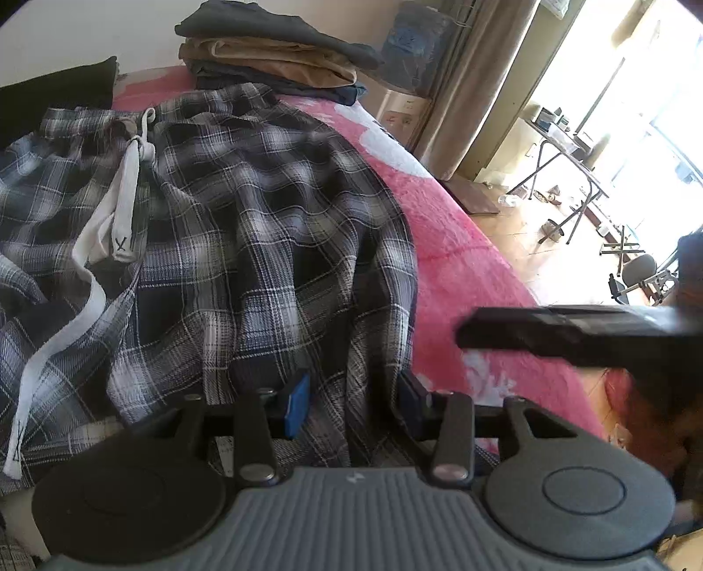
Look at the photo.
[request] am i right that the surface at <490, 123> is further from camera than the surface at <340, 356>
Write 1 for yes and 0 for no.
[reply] 1
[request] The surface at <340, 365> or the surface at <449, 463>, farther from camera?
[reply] The surface at <340, 365>.
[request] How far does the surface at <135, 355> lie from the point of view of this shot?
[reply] Around 13.1 centimeters.
